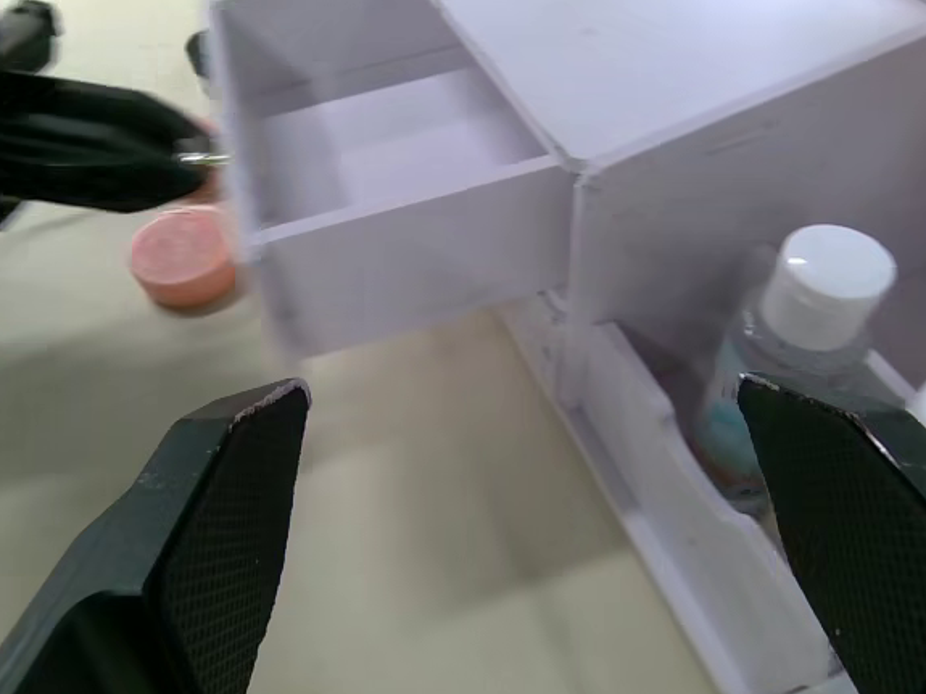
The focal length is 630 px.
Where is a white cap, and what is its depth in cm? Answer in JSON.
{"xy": [833, 276], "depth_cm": 13.2}
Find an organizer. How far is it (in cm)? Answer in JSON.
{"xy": [458, 136], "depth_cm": 23.3}
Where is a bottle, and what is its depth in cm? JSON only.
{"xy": [797, 327], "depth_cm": 14.1}
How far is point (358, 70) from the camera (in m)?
0.261
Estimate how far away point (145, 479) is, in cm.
6.4
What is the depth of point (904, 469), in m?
0.066
